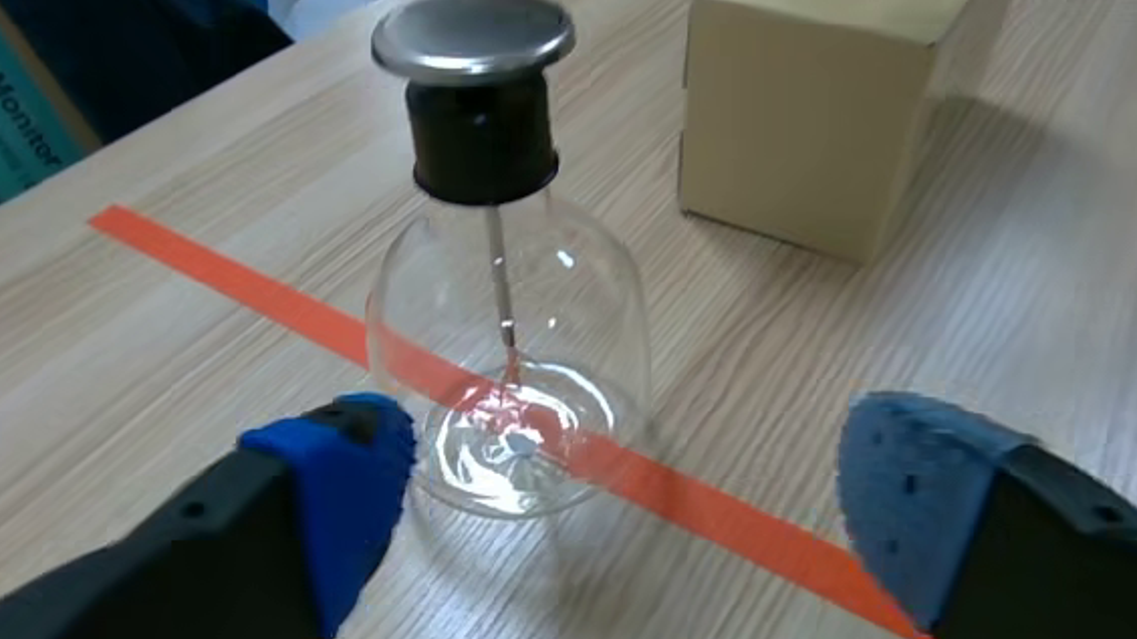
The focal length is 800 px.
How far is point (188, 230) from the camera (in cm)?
41.4
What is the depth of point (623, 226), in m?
0.387
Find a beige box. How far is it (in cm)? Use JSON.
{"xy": [829, 45], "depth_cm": 30.0}
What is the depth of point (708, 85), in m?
0.339
